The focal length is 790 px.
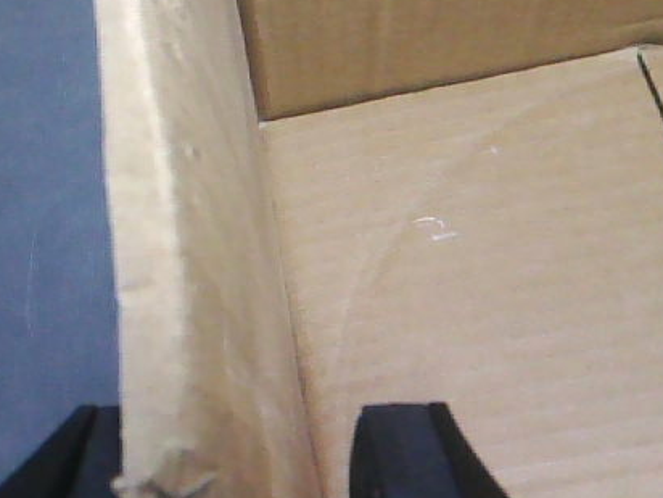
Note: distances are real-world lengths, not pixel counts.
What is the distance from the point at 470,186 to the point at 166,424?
0.238m

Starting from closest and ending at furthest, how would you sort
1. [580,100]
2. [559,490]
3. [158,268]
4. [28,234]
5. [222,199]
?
[158,268]
[222,199]
[559,490]
[580,100]
[28,234]

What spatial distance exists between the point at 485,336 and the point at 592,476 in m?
0.053

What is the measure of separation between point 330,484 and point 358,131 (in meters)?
0.135

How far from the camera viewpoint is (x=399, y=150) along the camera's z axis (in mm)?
307

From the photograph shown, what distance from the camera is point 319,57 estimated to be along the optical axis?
0.294 meters

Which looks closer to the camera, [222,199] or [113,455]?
[113,455]

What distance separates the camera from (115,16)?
89 mm

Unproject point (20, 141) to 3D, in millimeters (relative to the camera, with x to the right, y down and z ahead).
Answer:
(-229, -80, 568)

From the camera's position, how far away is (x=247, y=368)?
112 millimetres

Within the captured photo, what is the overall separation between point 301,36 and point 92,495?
221 millimetres

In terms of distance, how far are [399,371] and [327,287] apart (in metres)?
0.039

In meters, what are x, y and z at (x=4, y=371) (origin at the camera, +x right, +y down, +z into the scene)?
(-0.201, 0.076, 0.478)

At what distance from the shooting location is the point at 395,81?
0.313m

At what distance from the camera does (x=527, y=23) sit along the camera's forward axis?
298mm

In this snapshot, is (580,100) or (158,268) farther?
(580,100)

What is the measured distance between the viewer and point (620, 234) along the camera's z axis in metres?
0.297

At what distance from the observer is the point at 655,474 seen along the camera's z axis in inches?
10.44

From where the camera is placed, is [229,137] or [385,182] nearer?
[229,137]

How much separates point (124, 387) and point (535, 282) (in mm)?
230

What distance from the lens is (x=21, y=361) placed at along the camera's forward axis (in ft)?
1.577

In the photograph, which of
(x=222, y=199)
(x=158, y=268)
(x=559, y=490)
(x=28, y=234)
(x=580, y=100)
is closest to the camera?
(x=158, y=268)

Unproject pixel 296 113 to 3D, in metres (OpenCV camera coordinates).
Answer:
(-0.014, -0.055, 0.321)
